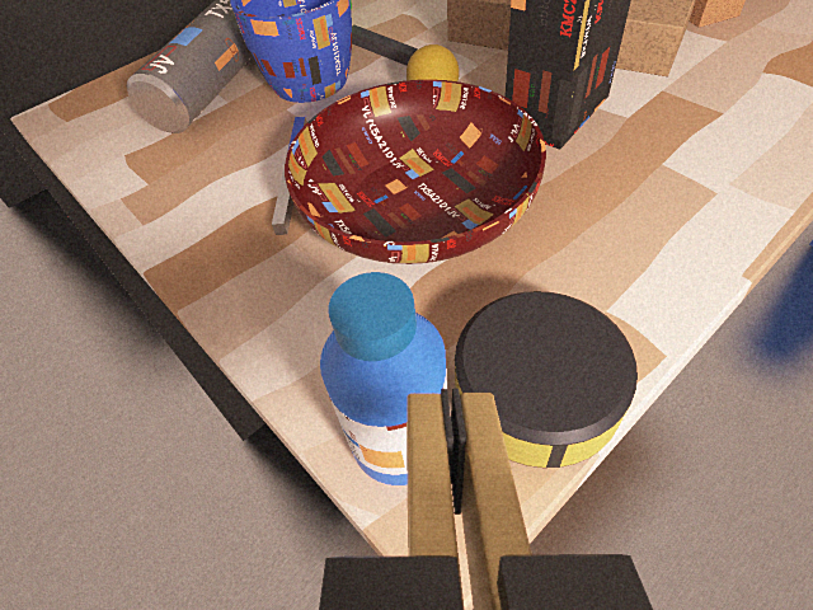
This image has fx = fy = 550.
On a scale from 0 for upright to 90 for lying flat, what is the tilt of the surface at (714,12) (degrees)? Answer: 0
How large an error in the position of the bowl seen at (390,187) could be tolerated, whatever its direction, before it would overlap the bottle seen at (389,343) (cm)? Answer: 7
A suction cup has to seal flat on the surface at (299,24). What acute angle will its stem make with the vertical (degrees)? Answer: 89
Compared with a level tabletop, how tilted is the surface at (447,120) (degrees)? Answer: 45
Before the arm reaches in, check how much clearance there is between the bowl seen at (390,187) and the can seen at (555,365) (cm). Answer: 4
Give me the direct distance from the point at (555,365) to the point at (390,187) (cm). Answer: 19
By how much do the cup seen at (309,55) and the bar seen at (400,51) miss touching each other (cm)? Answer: 3
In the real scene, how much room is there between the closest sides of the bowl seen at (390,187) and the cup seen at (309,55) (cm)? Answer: 6
